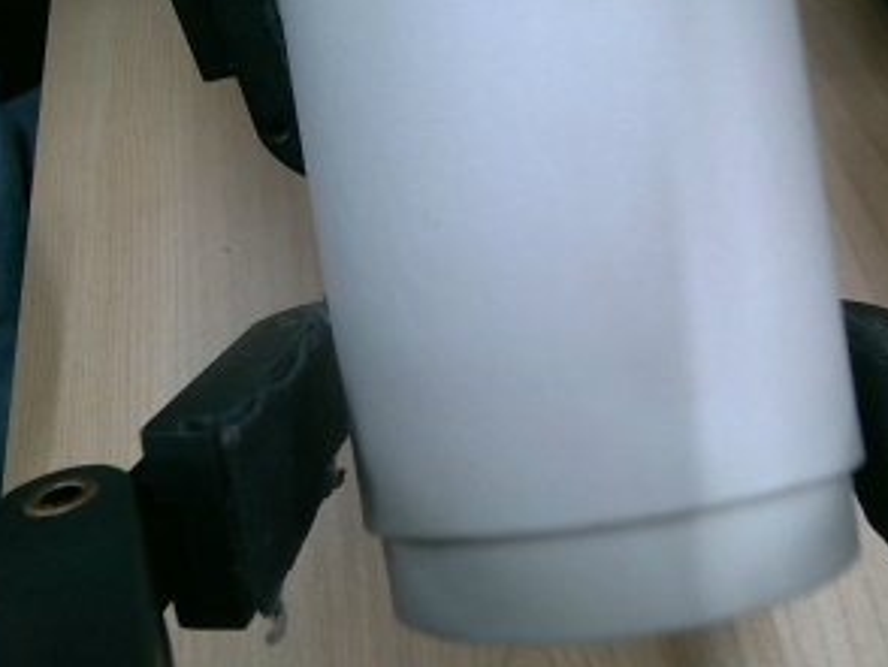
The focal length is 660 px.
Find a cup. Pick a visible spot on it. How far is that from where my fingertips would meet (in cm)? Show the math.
Where the fingertips would meet: at (579, 342), depth ~ 11.2 cm
Cup: at (569, 245), depth ~ 6.6 cm
Forward = object depth - fingertip depth = 6.6 - 11.2 = -4.6 cm
Right of the fingertips ~ -0.5 cm
Down from the fingertips ~ -1.2 cm
Distance = sqrt(forward**2 + right**2 + down**2) = sqrt((-4.6)**2 + (-0.5)**2 + (-1.2)**2) = 4.8 cm
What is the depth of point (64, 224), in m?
0.198
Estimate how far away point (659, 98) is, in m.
0.066
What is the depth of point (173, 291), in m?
0.185
